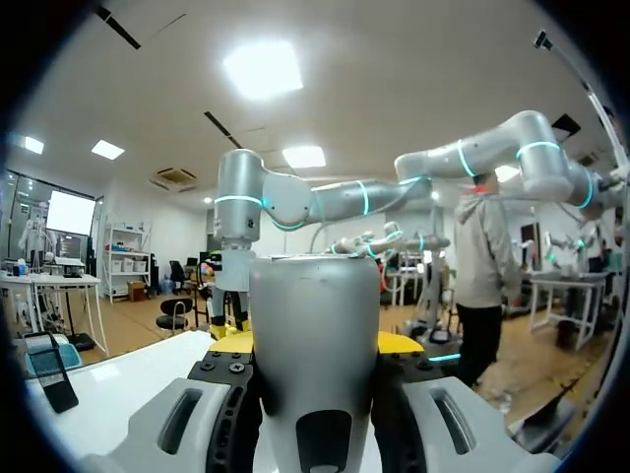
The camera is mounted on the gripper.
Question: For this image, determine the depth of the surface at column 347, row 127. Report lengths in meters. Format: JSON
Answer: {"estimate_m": 2.317}

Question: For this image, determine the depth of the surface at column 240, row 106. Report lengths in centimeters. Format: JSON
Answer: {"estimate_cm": 181.8}

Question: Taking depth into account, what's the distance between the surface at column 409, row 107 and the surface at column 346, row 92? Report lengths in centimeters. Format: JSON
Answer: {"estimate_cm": 71.9}

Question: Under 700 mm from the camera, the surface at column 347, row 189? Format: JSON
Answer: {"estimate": true}

